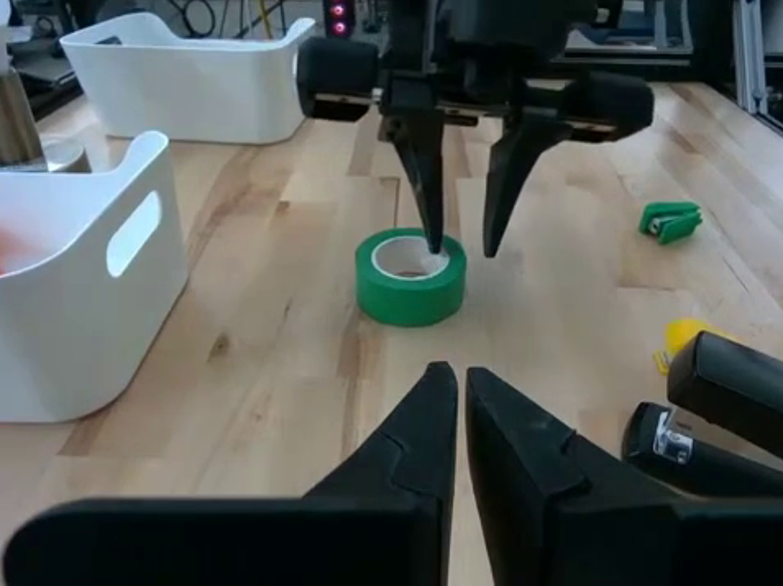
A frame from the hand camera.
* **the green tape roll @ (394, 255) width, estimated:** 57 millimetres
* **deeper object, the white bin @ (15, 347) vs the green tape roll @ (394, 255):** The green tape roll
